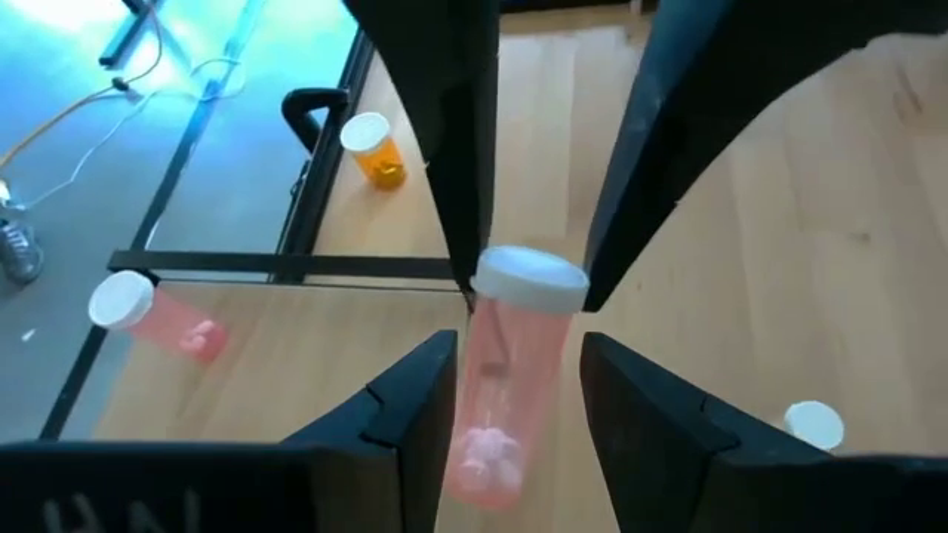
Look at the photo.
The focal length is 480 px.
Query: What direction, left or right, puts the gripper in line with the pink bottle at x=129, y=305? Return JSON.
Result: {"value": "left"}
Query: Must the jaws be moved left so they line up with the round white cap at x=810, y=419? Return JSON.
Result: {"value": false}
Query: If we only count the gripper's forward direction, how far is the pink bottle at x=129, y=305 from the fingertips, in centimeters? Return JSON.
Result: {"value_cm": 9.8}
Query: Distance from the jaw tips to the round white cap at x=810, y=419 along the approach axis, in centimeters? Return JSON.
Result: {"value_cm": 13.3}
